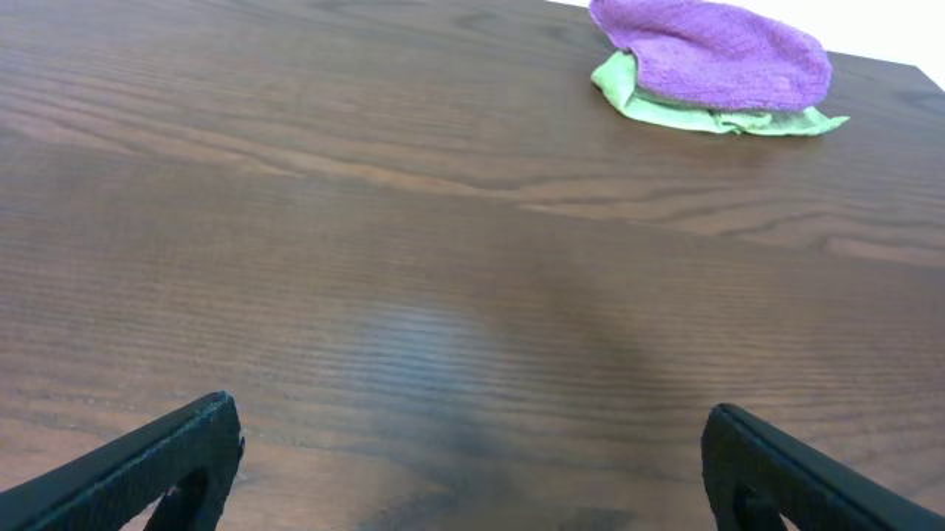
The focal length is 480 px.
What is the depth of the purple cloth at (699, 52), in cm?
39.9
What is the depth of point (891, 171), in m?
0.412
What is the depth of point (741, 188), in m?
0.367
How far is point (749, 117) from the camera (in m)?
0.402
